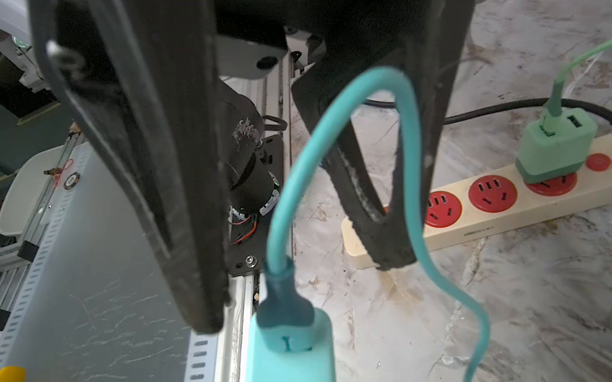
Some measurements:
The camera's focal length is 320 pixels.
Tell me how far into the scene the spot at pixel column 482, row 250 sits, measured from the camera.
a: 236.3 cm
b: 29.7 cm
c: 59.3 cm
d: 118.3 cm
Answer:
b
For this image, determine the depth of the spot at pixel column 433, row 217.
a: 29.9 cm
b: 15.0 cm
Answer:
a
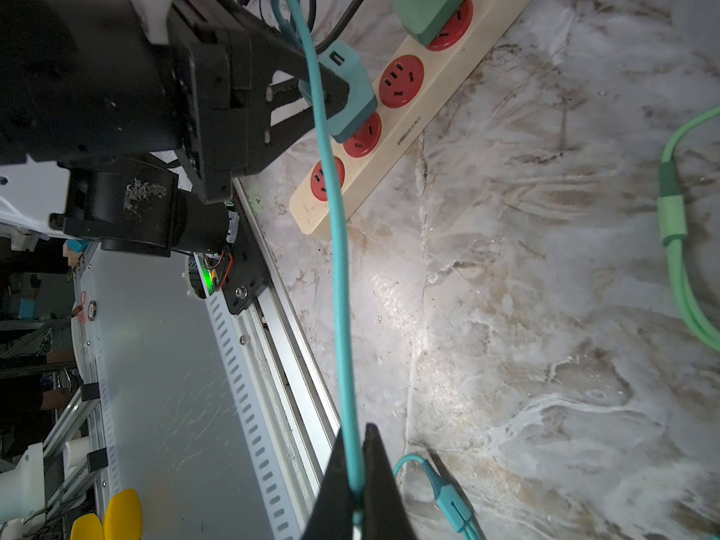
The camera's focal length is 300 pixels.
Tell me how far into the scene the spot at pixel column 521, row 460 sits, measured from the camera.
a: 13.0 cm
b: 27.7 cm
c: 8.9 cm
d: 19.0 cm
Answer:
d
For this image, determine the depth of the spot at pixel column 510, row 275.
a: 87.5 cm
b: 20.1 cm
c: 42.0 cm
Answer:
b
